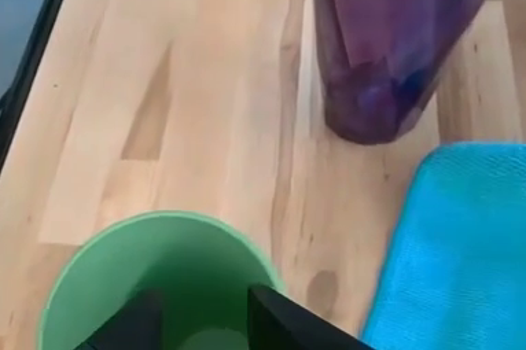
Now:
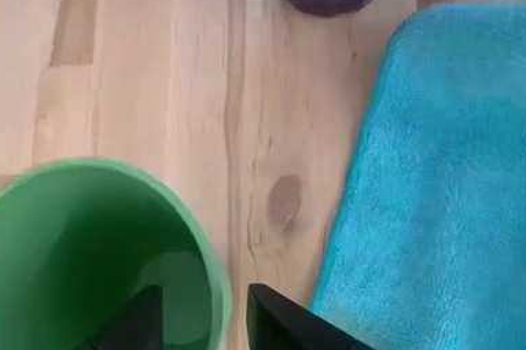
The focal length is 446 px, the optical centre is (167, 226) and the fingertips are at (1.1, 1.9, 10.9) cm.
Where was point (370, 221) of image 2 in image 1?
[403, 318]
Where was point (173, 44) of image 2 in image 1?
[230, 151]
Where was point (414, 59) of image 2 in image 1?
[441, 182]
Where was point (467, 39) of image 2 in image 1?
[488, 170]
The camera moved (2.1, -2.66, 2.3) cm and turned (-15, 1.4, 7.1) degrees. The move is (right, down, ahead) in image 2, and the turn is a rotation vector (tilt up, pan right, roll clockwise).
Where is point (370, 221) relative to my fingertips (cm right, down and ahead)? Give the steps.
Match in image 1: (403, 318)
Lens distortion: small
Without the rotation = (403, 318) rotated by (15, -1.4, -7.1) degrees = (389, 171)
Shift in y = 171 - 221 = -50 px
Pixels from centre = 171 - 226 = -55 px
Depth = (focal length · move down - pixels from centre · move ahead) / shift = (446 · (-2.66) - (-55) · 2.3) / (-50) = (-1186.36 - (-126.5)) / (-50) = -1059.86 / (-50) = 21.2 cm
Right of the camera = (x - centre x) · depth / focal length = (370 - 167) · 21.2 / 446 = 9.6 cm
Down from the camera = (y - centre y) · depth / focal length = (221 - 226) · 21.2 / 446 = -0.2 cm
Offset = (right, down, depth) - fingertips = (9.6, -0.2, 21.2) - (1.1, 1.9, 10.9) = (8.5, -2.1, 10.3) cm
Is that point where the fingertips would close? no
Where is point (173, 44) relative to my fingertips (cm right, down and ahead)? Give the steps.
Match in image 1: (230, 151)
Lens distortion: small
Without the rotation = (230, 151) rotated by (15, -1.4, -7.1) degrees = (206, 16)
Shift in x = 206 - 173 = 33 px
Pixels from centre = 206 - 167 = 39 px
Depth = (focal length · move right - pixels from centre · move ahead) / shift = (446 · 2.1 - 39 · 2.3) / 33 = (936.6 - 89.7) / 33 = 846.9 / 33 = 25.7 cm
Right of the camera = (x - centre x) · depth / focal length = (173 - 167) · 25.7 / 446 = 0.3 cm
Down from the camera = (y - centre y) · depth / focal length = (44 - 226) · 25.7 / 446 = -10.5 cm
Offset = (right, down, depth) - fingertips = (0.3, -10.5, 25.7) - (1.1, 1.9, 10.9) = (-0.8, -12.4, 14.8) cm
Is that point where the fingertips would close? no
